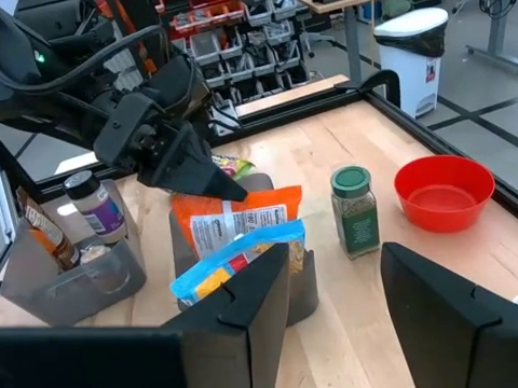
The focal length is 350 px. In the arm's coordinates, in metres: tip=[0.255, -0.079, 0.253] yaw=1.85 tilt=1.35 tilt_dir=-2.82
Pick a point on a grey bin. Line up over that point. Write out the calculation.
Grey bin: pixel (299, 282)
Spot straight below the gripper: below the image
Offset right in the image ≈ -0.049 m
Offset up in the image ≈ 0.161 m
Image right, in the arm's axes = (cos(yaw), sin(yaw)) = (cos(1.85), sin(1.85)) = (-0.276, 0.961)
Image up, in the arm's axes = (-sin(yaw), cos(yaw)) = (-0.961, -0.276)
Move = offset right * image right + offset up * image up = -0.049 * (-0.276, 0.961) + 0.161 * (-0.961, -0.276) = (-0.141, -0.092) m
Goal = tip + move = (0.255, -0.079) + (-0.141, -0.092) = (0.114, -0.171) m
Distance to move = sqrt((-0.141)^2 + (-0.092)^2) = 0.168 m
Already lined up (within 0.02 m)? 0.168 >= 0.02, so no
